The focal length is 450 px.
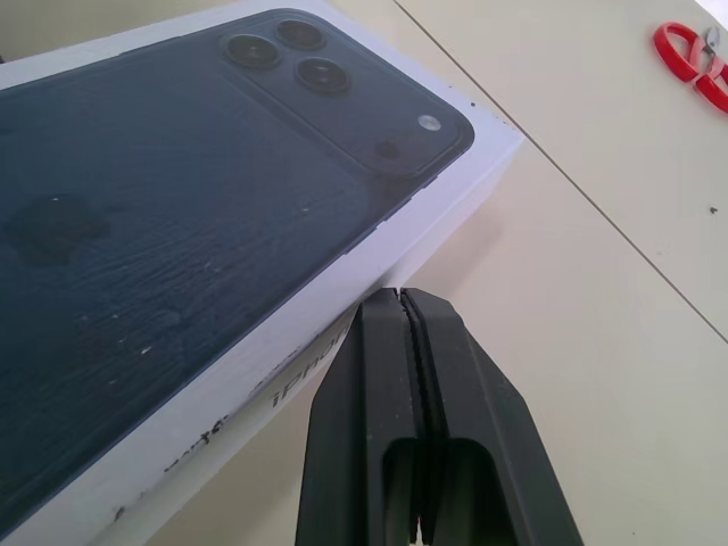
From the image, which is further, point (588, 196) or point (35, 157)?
point (588, 196)

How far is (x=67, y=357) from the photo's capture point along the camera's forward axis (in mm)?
70

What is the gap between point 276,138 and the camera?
109mm

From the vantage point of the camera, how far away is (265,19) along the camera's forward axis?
0.137 metres

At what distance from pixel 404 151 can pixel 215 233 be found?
2.12 inches

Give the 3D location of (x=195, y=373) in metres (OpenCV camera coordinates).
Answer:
(-0.027, 0.017, 0.073)

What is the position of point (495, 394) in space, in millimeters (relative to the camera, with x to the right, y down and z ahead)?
(20, 18, 65)

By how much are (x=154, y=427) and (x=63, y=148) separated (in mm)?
63

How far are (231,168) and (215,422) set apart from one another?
56 mm

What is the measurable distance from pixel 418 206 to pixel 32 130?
0.085 meters

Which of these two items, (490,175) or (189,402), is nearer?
(189,402)

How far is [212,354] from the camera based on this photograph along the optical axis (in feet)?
0.247

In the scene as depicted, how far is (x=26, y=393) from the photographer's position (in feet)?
0.219

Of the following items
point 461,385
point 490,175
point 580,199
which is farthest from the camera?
point 580,199

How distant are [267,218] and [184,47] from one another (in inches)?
2.46

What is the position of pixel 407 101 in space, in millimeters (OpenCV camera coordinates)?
(14, -49, 129)

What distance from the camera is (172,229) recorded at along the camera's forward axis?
0.287 feet

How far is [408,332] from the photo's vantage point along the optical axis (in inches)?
3.13

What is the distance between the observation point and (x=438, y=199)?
108mm

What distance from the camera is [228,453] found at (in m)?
0.092

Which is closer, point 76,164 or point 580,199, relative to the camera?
point 76,164

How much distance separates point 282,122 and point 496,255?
0.102 meters

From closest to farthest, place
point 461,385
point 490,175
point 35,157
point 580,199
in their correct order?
point 461,385 < point 35,157 < point 490,175 < point 580,199
